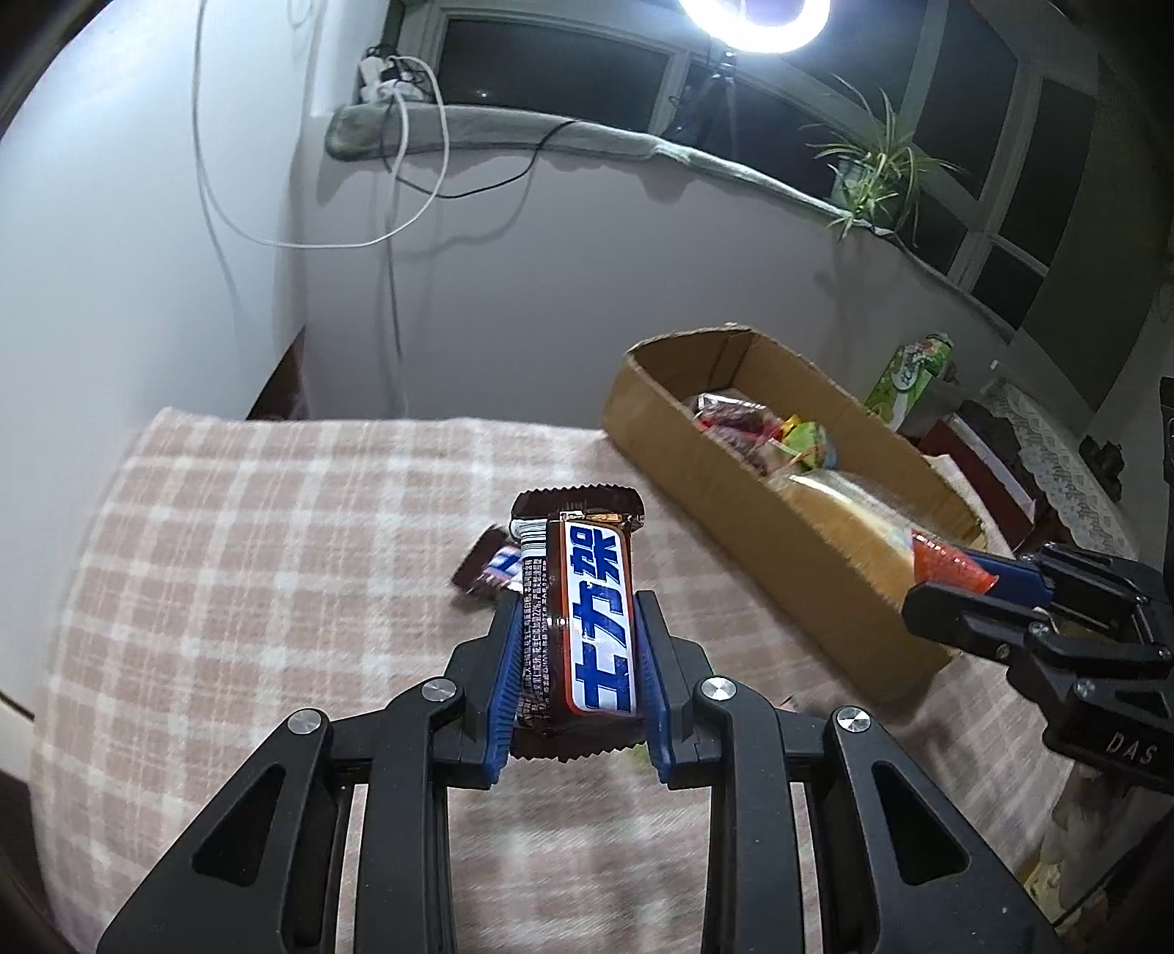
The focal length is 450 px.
What is the camera-relative position of the blue-and-white label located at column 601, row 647, in mm, with the axes x right, y up, z backward?
=> (5, -36, -98)
